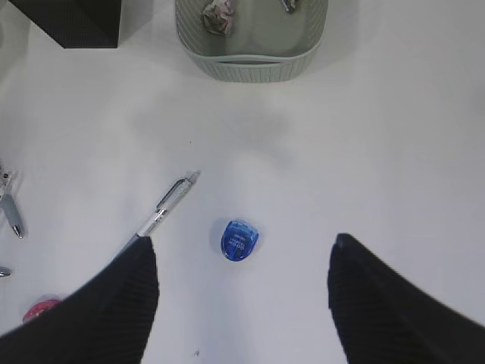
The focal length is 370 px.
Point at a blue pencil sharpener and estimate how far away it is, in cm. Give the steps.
Location: (239, 238)
Edge pixels: (229, 259), (246, 223)
Size in the image = sqrt((246 - 229)^2 + (259 - 223)^2) = 40 px
Real size: about 4.3 cm
Depth = focal length * real size / size in the image = 370 * 4.3 / 40 = 39.8 cm
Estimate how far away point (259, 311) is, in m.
0.405
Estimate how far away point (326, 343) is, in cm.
39.3
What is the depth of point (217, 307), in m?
0.409
